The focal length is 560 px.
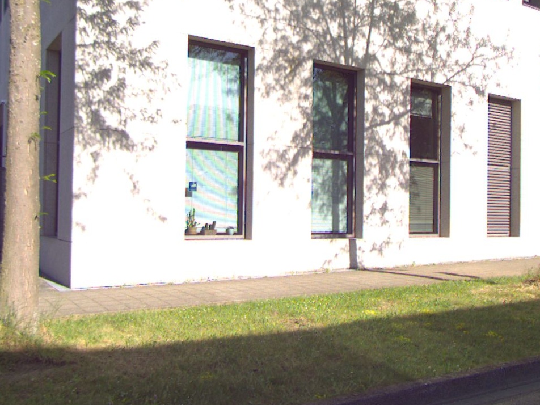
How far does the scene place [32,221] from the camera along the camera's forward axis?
190 inches

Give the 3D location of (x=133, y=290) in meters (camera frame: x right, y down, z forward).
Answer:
(-2.02, 1.25, 8.20)

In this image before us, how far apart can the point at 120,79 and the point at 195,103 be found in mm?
64416

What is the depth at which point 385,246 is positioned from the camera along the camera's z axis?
1349cm

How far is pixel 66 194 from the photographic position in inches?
376

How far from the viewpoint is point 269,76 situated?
11.6m

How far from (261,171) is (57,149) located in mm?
4029

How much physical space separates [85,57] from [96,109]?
865 millimetres

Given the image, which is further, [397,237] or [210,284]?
[397,237]

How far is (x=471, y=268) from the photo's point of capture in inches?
471

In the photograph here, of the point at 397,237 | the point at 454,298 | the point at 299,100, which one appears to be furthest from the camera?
the point at 397,237

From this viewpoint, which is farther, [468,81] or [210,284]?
[468,81]

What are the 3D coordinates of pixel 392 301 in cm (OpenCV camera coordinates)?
(168, 131, 782)

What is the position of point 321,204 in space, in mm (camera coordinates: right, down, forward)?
(1179, 38, 12937)

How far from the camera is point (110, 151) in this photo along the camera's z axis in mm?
9793

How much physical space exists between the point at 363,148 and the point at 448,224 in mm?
3441

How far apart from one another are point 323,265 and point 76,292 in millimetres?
5721

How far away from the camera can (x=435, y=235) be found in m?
14.5

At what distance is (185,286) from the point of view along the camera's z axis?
8705 mm

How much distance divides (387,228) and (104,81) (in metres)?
7.37

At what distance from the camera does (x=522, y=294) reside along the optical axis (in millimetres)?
8436

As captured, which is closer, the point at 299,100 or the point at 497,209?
the point at 299,100

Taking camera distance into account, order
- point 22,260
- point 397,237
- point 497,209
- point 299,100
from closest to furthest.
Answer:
point 22,260 → point 299,100 → point 397,237 → point 497,209
